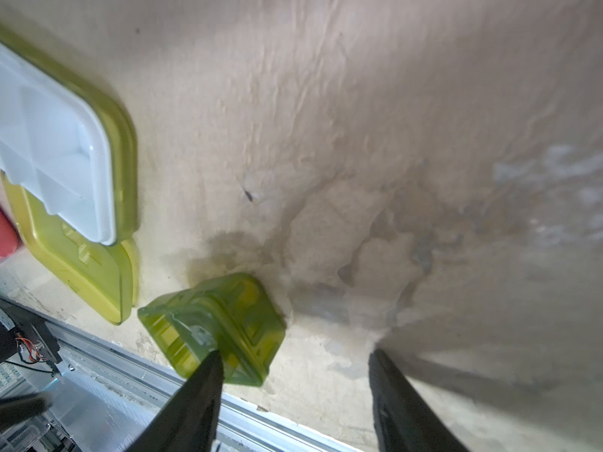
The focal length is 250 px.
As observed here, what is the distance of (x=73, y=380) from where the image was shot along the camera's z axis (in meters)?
0.352

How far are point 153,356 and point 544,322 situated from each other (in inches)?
9.28

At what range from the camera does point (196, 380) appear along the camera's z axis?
7.8cm

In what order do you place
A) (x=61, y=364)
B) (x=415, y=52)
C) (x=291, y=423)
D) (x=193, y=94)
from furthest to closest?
(x=61, y=364) > (x=291, y=423) > (x=193, y=94) > (x=415, y=52)

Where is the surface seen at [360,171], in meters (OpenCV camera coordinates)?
(0.017, -0.015, 0.074)

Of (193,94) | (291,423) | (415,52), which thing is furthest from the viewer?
(291,423)

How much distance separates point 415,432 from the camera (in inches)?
2.50

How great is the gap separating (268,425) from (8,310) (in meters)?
0.405

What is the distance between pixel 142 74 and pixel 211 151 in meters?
0.036

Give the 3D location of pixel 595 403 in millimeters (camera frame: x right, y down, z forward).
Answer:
(84, 47, 75)

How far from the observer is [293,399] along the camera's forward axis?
13.9 cm

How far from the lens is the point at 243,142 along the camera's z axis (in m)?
0.085

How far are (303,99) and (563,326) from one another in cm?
9.1

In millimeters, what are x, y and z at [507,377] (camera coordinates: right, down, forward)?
(65, 45, 82)

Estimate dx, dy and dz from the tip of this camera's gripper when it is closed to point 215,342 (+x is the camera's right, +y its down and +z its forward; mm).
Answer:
(-32, -7, 3)

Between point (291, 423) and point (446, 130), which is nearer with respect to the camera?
point (446, 130)

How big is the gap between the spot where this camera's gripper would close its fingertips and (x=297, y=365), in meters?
0.032

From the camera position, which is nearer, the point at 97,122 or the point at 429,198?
the point at 429,198

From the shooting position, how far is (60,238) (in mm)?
173

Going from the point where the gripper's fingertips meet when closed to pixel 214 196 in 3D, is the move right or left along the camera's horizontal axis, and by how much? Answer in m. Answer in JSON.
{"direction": "left", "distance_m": 0.033}

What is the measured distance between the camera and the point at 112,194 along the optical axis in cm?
10.9

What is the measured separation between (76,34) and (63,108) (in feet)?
0.089

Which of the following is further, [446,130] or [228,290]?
[228,290]

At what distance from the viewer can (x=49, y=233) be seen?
0.577 ft

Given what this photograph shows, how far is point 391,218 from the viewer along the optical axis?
0.076 metres

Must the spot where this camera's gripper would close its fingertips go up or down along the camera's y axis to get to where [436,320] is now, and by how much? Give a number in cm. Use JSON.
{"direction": "up", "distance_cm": 2.1}

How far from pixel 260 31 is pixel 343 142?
3.6 cm
